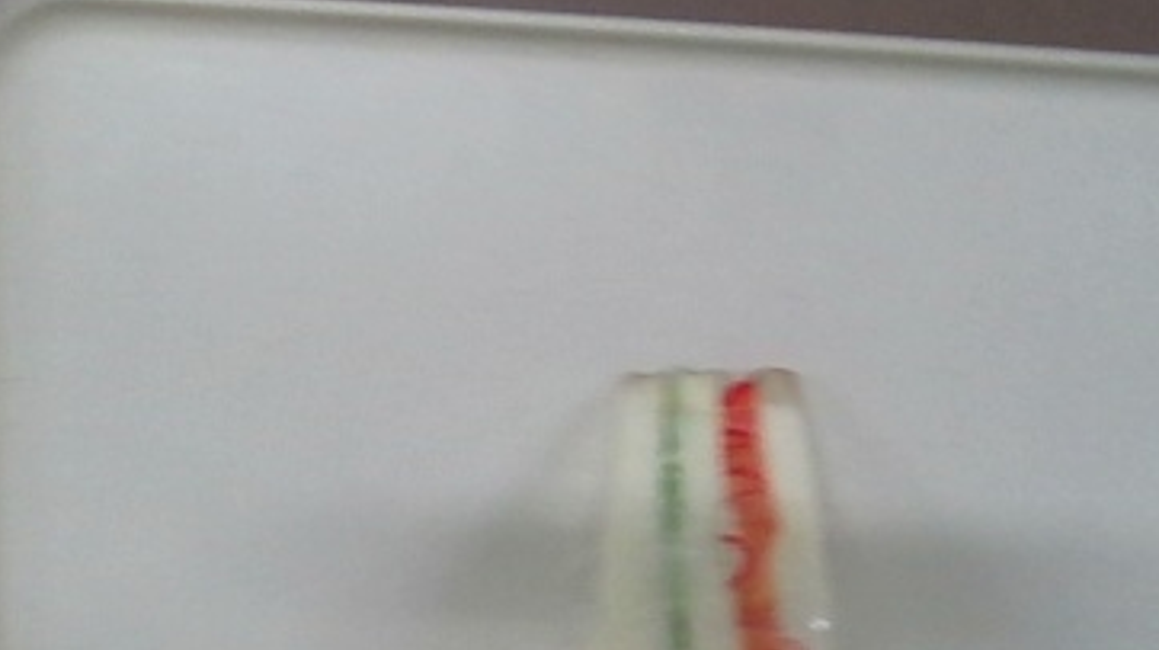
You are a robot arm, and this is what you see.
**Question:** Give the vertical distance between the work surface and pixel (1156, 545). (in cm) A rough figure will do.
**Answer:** 0 cm

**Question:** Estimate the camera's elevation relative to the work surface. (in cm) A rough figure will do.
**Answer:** 34 cm

